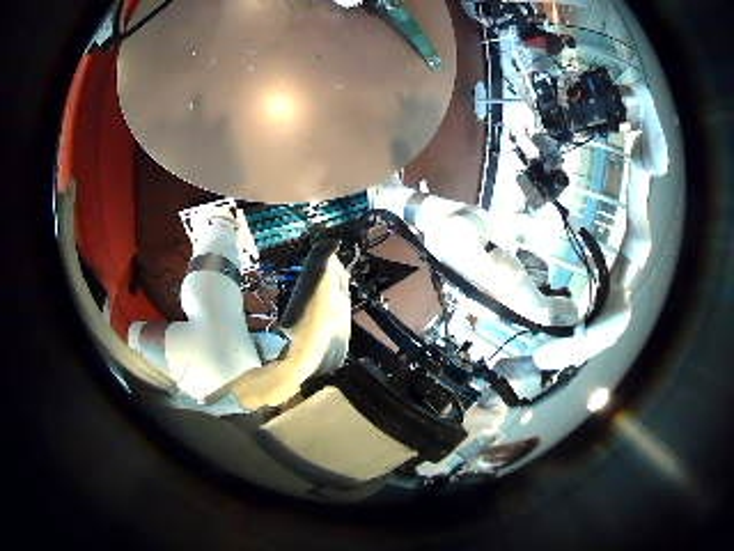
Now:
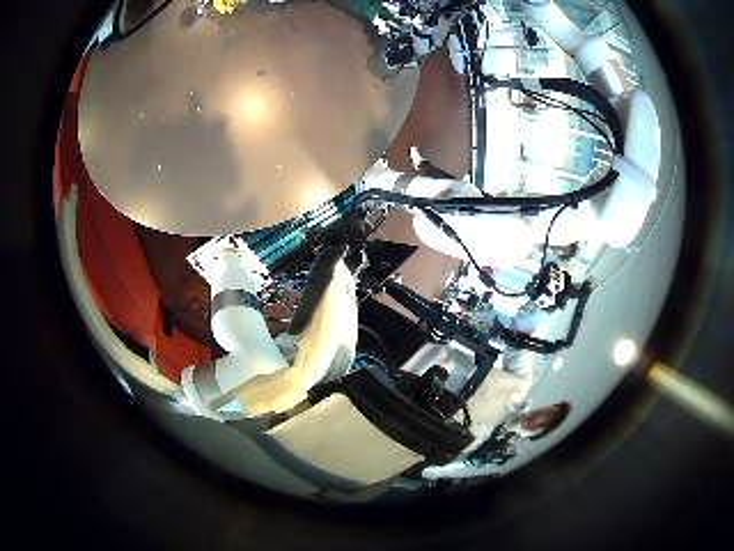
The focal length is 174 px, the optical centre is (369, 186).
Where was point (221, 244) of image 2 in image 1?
[220, 210]
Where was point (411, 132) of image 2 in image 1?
[425, 166]
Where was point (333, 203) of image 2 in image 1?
[342, 204]
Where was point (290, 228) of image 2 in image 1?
[293, 218]
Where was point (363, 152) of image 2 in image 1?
[385, 160]
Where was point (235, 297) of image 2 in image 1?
[219, 263]
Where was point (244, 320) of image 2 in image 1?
[220, 290]
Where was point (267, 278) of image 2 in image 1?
[254, 263]
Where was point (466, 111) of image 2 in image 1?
[480, 158]
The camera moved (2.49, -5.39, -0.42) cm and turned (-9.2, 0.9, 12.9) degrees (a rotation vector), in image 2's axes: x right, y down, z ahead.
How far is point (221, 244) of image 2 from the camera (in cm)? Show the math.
In image 1: (220, 210)
Lens distortion: too large to triangulate
Estimated depth ~ 27.9 cm
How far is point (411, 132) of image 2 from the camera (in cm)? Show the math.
In image 1: (425, 166)
Lens distortion: small
Without the rotation = (425, 166) rotated by (9.2, -0.9, -12.9) degrees = (415, 125)
Disparity in y = 125 - 132 = -7 px, too small to triangulate
Estimated depth ~ 165.8 cm
